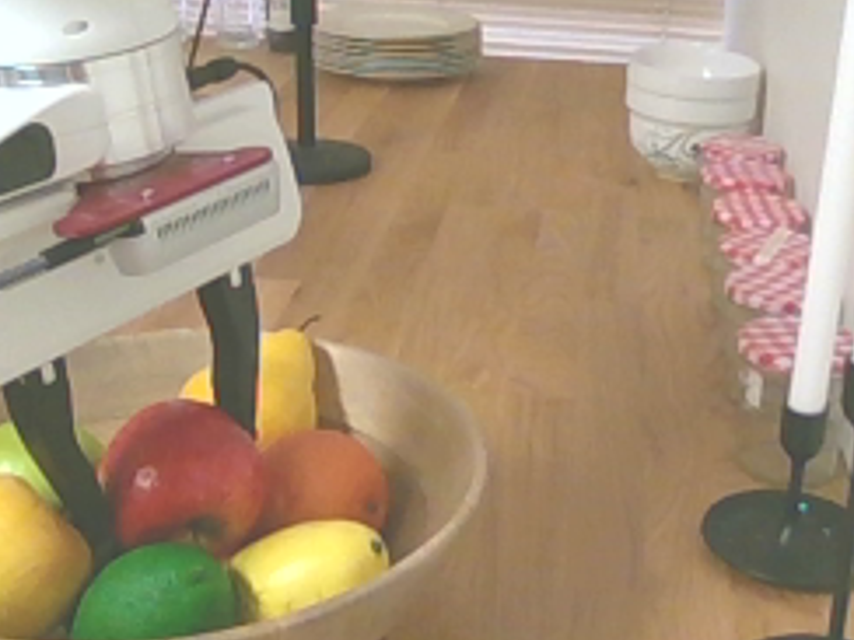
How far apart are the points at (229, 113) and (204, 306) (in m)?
0.096
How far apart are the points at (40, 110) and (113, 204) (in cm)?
6.8
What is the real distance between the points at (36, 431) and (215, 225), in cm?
12.0
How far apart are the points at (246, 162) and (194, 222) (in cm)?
4.1
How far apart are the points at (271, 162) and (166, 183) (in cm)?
6.0
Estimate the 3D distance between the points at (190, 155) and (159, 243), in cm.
4.2
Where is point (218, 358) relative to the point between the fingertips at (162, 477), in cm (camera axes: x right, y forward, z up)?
2.5, 0.8, 5.6
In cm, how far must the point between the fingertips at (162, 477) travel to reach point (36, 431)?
7.8
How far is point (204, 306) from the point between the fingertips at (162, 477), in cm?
8.5
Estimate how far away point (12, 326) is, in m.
0.562
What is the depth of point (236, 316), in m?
0.668
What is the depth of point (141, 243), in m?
0.607
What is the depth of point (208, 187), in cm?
63.5
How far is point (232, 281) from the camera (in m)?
0.662
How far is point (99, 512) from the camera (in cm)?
62.1
